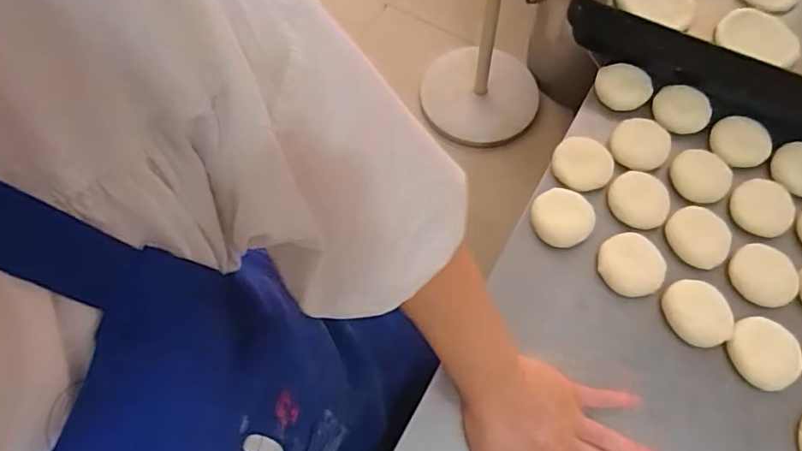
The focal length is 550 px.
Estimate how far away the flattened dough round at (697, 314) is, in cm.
55.9
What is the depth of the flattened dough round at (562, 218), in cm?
60.4
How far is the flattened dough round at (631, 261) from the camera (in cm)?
57.9
